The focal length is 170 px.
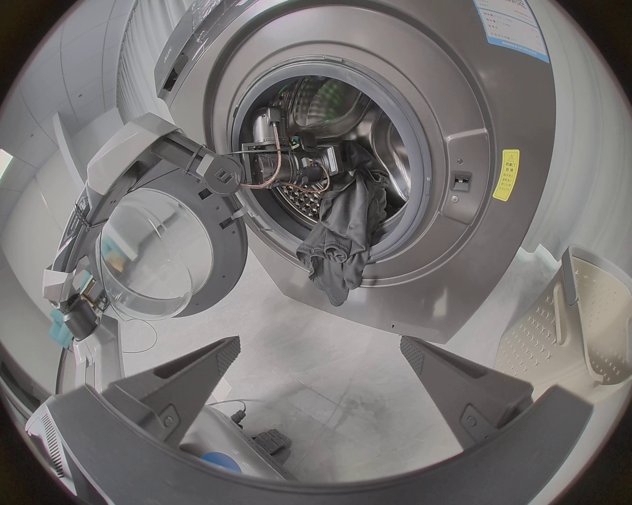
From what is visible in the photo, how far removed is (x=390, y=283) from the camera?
30.7 cm

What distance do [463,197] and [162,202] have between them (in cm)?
47.2

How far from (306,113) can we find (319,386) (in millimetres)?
803

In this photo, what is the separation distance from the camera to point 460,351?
0.35 m

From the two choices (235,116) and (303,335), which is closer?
(235,116)

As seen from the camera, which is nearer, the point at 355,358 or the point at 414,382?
the point at 414,382

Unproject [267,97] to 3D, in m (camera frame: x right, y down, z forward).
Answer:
(-0.069, -0.220, 0.187)

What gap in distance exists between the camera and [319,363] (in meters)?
0.47

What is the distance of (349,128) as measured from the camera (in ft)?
1.25

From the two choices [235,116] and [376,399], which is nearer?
[235,116]

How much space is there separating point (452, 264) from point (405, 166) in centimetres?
29.6

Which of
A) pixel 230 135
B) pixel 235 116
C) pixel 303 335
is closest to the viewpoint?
pixel 235 116

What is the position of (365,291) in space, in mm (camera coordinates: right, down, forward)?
(110, 87, 367)

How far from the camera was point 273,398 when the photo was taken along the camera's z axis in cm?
41.8

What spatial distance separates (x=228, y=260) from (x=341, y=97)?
0.50m

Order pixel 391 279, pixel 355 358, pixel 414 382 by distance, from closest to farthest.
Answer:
pixel 391 279 < pixel 414 382 < pixel 355 358

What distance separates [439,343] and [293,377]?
44.3cm

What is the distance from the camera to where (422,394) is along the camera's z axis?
1.043ft

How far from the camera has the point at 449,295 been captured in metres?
0.25

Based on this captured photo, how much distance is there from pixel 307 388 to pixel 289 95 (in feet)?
2.84

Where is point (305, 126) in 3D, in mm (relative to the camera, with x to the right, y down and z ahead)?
(-30, -384, 448)

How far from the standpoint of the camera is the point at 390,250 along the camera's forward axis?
0.834ft

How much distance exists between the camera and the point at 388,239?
247 millimetres
